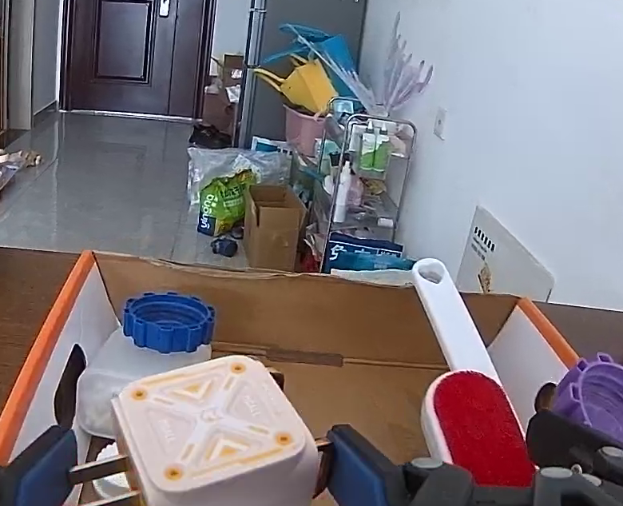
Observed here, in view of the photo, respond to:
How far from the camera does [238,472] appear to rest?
122 mm

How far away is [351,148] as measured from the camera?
196.8 cm

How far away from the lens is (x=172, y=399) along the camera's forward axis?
141 mm

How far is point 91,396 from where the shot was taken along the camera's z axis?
0.29m

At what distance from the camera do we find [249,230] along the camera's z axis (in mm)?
2364

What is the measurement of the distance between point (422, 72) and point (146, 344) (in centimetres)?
190.3

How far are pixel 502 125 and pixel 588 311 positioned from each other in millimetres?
918

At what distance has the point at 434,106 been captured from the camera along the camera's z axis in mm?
1909

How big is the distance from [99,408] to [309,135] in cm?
232.9

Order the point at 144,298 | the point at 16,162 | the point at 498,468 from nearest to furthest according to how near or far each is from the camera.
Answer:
the point at 498,468 < the point at 144,298 < the point at 16,162

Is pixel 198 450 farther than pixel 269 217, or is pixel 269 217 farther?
pixel 269 217

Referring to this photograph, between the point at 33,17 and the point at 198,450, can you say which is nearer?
the point at 198,450

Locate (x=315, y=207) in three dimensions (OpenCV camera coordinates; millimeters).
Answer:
(18, -172, 2265)

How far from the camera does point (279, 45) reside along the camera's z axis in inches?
108.83

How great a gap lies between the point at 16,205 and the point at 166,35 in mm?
2332

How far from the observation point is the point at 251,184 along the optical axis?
257.7 cm

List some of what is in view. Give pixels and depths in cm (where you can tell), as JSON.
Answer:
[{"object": "jar", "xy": [125, 364]}, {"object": "lint brush", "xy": [461, 388], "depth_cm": 34.1}, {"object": "box", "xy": [39, 388], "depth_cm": 26.1}]

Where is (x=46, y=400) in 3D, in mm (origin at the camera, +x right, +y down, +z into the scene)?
(-128, 72, 266)
